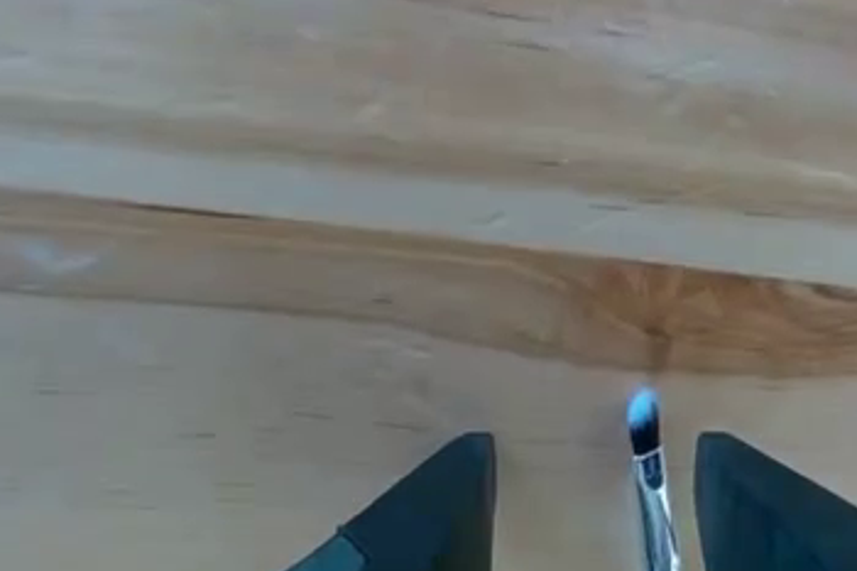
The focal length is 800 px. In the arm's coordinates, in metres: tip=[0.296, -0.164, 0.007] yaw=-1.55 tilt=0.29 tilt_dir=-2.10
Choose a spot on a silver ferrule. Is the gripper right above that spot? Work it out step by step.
Silver ferrule: at (662, 559)
Where the gripper would land: (590, 441)
Gap right in the image ≈ 0.012 m
Gap up in the image ≈ -0.022 m
Image right, in the arm's axes = (cos(yaw), sin(yaw)) = (cos(-1.55), sin(-1.55)) = (0.021, -1.000)
Image up, in the arm's axes = (-sin(yaw), cos(yaw)) = (1.000, 0.021)
Move = gap right * image right + gap up * image up = 0.012 * (0.021, -1.000) + (-0.022) * (1.000, 0.021) = (-0.022, -0.012) m
Goal = tip + move = (0.296, -0.164) + (-0.022, -0.012) = (0.274, -0.176) m
Distance to move = sqrt((-0.022)^2 + (-0.012)^2) = 0.025 m
Lined up (within 0.02 m)? 0.025 >= 0.02, so no
